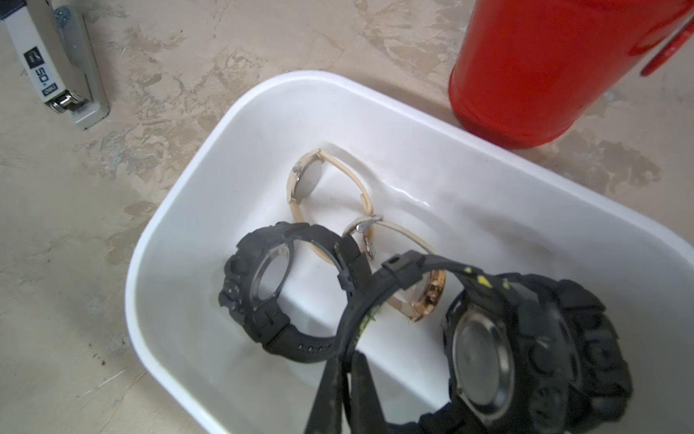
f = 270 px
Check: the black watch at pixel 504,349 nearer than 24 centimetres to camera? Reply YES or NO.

YES

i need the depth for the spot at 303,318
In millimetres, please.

About 181 millimetres from the camera.

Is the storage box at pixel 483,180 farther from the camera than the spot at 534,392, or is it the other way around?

The storage box at pixel 483,180, by depth.

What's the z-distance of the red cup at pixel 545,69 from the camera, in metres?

About 0.140 metres from the camera.

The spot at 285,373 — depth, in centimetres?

16.6 centimetres or so.

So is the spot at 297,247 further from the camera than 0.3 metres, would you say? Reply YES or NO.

NO

